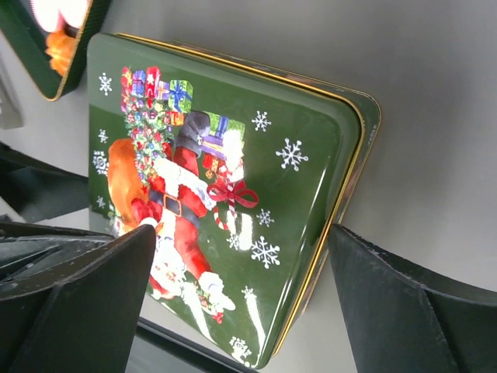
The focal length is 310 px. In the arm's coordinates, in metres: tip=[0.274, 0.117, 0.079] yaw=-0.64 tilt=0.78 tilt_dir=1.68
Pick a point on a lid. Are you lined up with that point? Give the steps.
Lid: at (221, 155)
Spot straight below the gripper: (242, 229)
Offset right in the picture: about -0.011 m
Offset up in the picture: about 0.037 m
Picture right, in the arm's axes = (cos(yaw), sin(yaw)) = (cos(-0.64), sin(-0.64)) = (0.802, -0.597)
Picture up, in the arm's axes = (-sin(yaw), cos(yaw)) = (0.597, 0.802)
Move = offset right * picture right + offset up * picture up = -0.011 * (0.802, -0.597) + 0.037 * (0.597, 0.802) = (0.013, 0.036) m
Goal = tip + move = (0.274, 0.117) + (0.013, 0.036) = (0.287, 0.153) m
Distance to move = sqrt(0.013^2 + 0.036^2) = 0.038 m
Lined up (within 0.02 m)? 0.038 >= 0.02, so no
